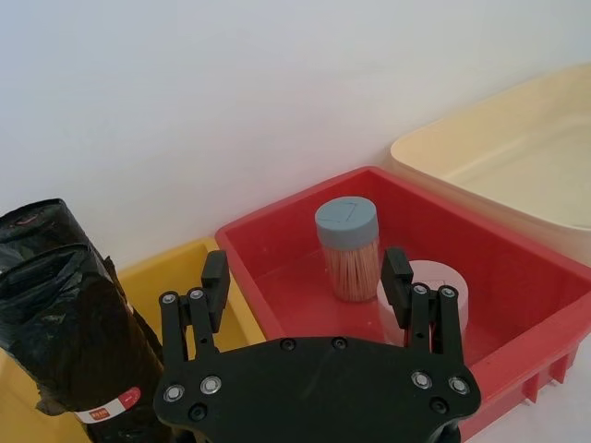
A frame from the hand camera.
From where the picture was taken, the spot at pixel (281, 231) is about 37.2 cm away.
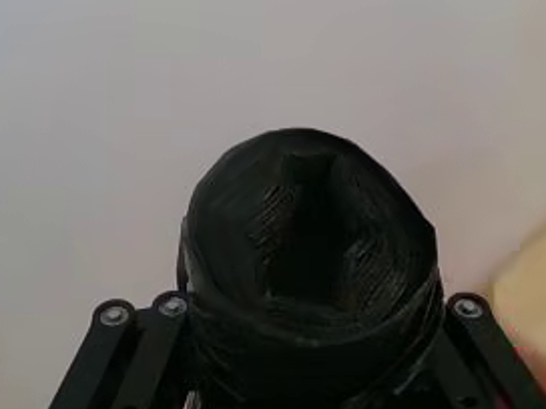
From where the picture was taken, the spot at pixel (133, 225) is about 28.3 cm away.
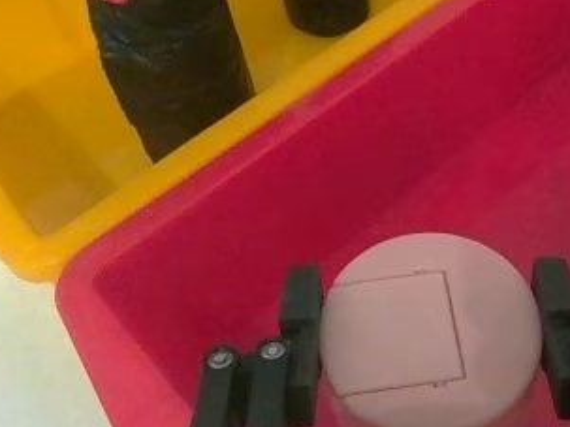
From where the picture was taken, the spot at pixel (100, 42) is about 27.5 cm away.
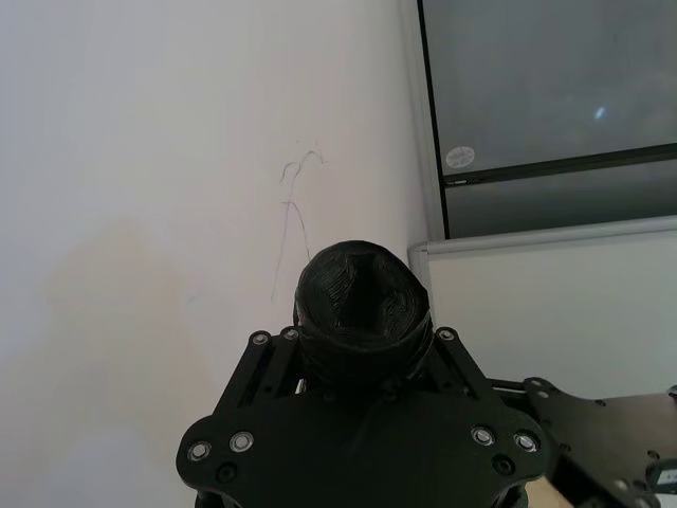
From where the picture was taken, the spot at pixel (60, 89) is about 16.4 cm away.
